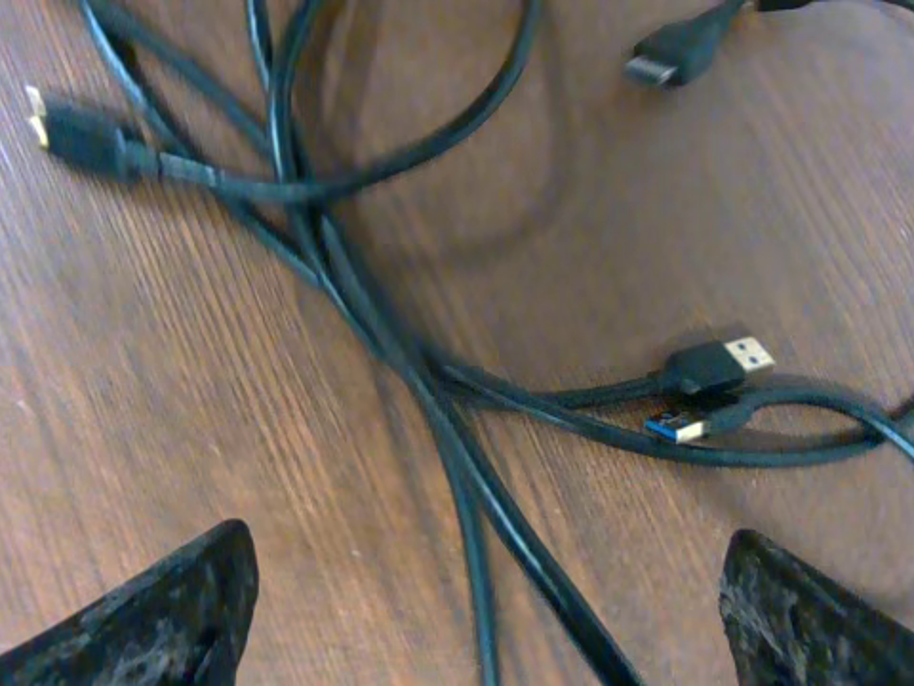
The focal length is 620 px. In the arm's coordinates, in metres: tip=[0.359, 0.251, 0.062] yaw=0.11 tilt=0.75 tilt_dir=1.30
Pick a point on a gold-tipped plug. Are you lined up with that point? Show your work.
Gold-tipped plug: at (69, 132)
Going straight down, the gripper lands at: (405, 542)
Gap right in the image ≈ -0.088 m
Gap up in the image ≈ 0.094 m
Image right, in the arm's axes = (cos(yaw), sin(yaw)) = (cos(0.11), sin(0.11)) = (0.994, 0.110)
Image up, in the arm's axes = (-sin(yaw), cos(yaw)) = (-0.110, 0.994)
Move = gap right * image right + gap up * image up = -0.088 * (0.994, 0.110) + 0.094 * (-0.110, 0.994) = (-0.098, 0.084) m
Goal = tip + move = (0.359, 0.251) + (-0.098, 0.084) = (0.261, 0.335) m
Length of the move = sqrt((-0.098)^2 + 0.084^2) = 0.129 m
Lined up (within 0.02 m)? 0.129 >= 0.02, so no
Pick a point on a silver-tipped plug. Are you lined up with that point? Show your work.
Silver-tipped plug: at (728, 359)
Going straight down, the gripper lands at: (405, 542)
Gap right in the image ≈ 0.093 m
Gap up in the image ≈ 0.053 m
Image right, in the arm's axes = (cos(yaw), sin(yaw)) = (cos(0.11), sin(0.11)) = (0.994, 0.110)
Image up, in the arm's axes = (-sin(yaw), cos(yaw)) = (-0.110, 0.994)
Move = gap right * image right + gap up * image up = 0.093 * (0.994, 0.110) + 0.053 * (-0.110, 0.994) = (0.087, 0.063) m
Goal = tip + move = (0.359, 0.251) + (0.087, 0.063) = (0.446, 0.314) m
Length of the move = sqrt(0.087^2 + 0.063^2) = 0.107 m
Lined up (within 0.02 m)? 0.107 >= 0.02, so no
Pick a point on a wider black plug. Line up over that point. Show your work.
Wider black plug: at (669, 65)
Going straight down, the gripper lands at: (405, 542)
Gap right in the image ≈ 0.078 m
Gap up in the image ≈ 0.151 m
Image right, in the arm's axes = (cos(yaw), sin(yaw)) = (cos(0.11), sin(0.11)) = (0.994, 0.110)
Image up, in the arm's axes = (-sin(yaw), cos(yaw)) = (-0.110, 0.994)
Move = gap right * image right + gap up * image up = 0.078 * (0.994, 0.110) + 0.151 * (-0.110, 0.994) = (0.061, 0.159) m
Goal = tip + move = (0.359, 0.251) + (0.061, 0.159) = (0.420, 0.410) m
Length of the move = sqrt(0.061^2 + 0.159^2) = 0.170 m
Lined up to begin with (within 0.02 m)? 0.170 >= 0.02, so no
